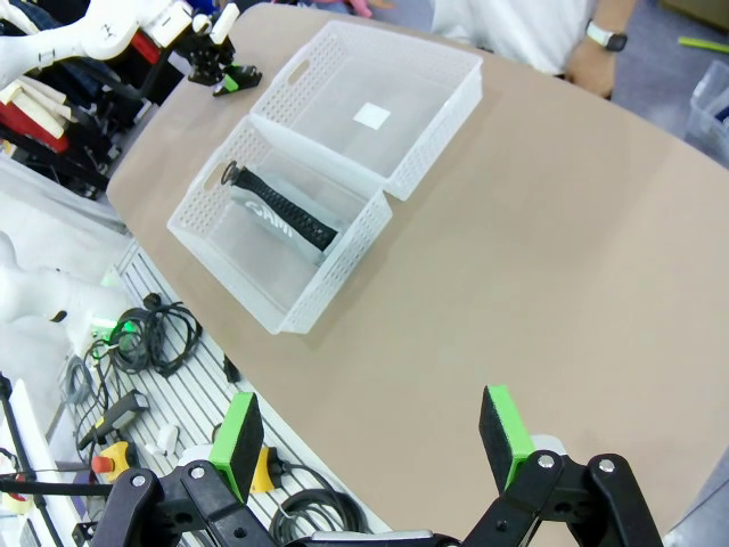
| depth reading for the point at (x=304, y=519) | 57.7cm |
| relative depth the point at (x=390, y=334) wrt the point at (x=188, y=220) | -12.4cm |
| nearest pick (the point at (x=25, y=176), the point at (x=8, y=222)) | the point at (x=8, y=222) |
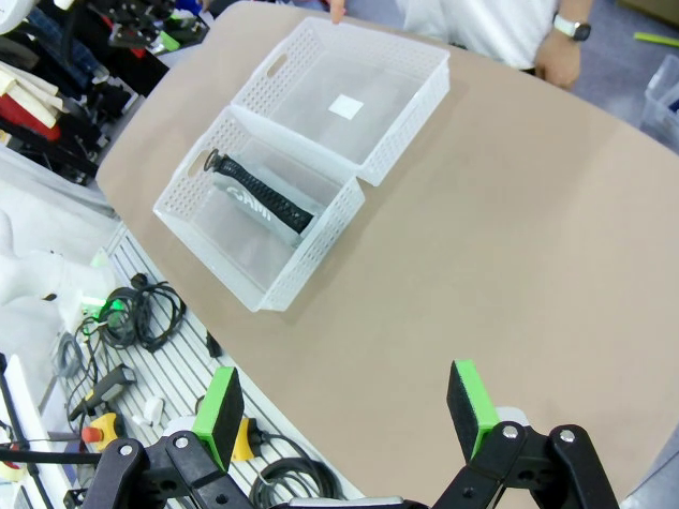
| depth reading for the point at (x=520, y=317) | 40.9cm |
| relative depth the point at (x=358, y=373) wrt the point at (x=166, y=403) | -26.3cm |
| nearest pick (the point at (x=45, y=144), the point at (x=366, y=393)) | the point at (x=366, y=393) |
